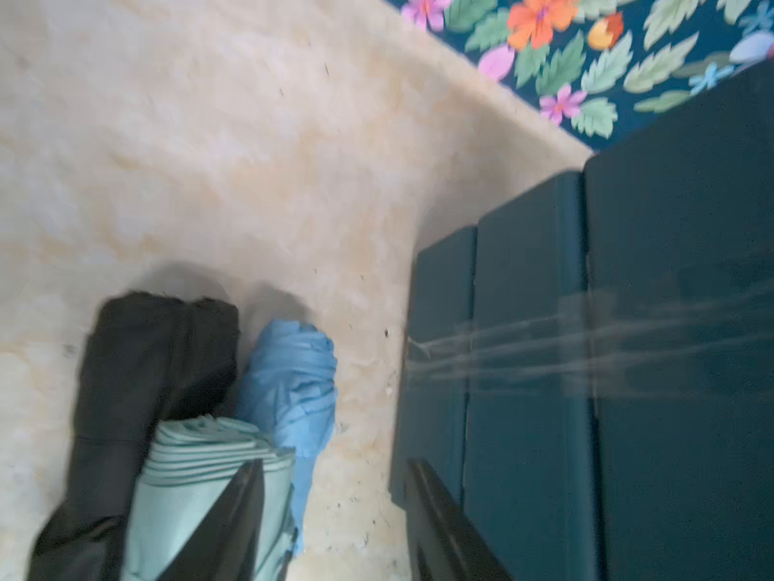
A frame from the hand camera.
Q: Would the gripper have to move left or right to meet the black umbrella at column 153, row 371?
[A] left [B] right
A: [A]
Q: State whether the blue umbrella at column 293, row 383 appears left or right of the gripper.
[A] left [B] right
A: [A]
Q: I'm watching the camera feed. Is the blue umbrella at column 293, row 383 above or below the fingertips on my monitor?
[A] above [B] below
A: [A]
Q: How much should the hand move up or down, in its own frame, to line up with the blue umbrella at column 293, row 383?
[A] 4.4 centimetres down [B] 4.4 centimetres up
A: [A]
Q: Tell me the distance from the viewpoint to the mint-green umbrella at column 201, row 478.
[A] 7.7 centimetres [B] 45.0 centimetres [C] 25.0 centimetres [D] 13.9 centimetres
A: [D]
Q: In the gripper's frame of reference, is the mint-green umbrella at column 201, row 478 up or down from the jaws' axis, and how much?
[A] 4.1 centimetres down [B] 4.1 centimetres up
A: [A]
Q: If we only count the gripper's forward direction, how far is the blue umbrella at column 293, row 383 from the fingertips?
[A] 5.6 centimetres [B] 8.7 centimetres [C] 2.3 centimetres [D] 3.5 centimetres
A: [B]
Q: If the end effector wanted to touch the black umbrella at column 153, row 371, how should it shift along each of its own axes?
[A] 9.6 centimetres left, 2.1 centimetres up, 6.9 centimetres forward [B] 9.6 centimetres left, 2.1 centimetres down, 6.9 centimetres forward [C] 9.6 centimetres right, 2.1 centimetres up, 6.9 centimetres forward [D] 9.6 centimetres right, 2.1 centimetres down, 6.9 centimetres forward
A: [B]
